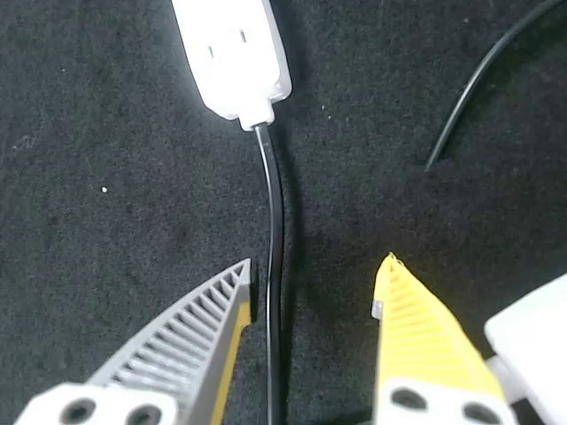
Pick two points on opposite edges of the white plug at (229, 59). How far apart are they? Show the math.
Physical size: about 3.1 cm
Opposite edges: (192, 70), (282, 45)
Apparent size = sqrt((282 - 192)^2 + (70 - 45)^2) = 93 px
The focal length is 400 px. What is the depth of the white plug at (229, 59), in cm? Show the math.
Distance from the camera = focal length * physical size / apparent size = 400 * 3.1 / 93 = 13.3 cm
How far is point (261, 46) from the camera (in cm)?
12.8
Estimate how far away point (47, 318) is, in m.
0.17
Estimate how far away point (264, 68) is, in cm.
12.8
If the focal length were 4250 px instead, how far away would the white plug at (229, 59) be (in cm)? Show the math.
Distance from the camera = focal length * physical size / apparent size = 4250 * 3.1 / 93 = 141.7 cm
